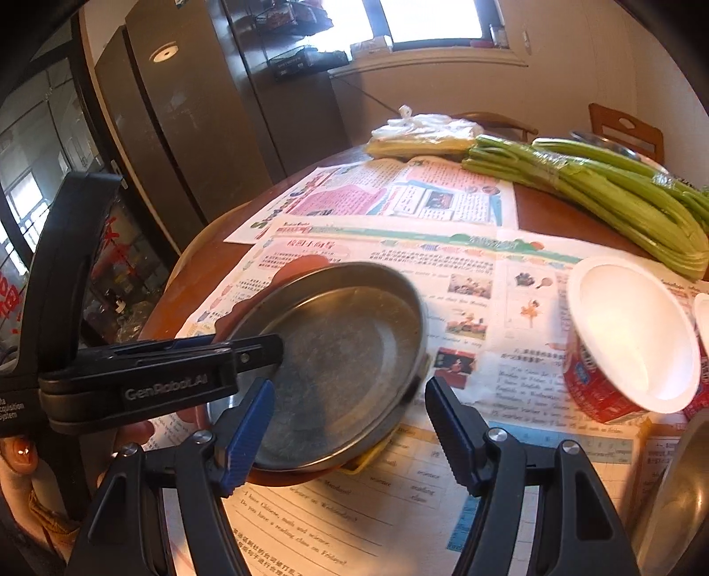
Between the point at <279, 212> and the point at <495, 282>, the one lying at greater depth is the point at <279, 212>.
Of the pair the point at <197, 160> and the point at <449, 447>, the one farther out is the point at <197, 160>.
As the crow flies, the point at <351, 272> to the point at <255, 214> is 12.1 in.
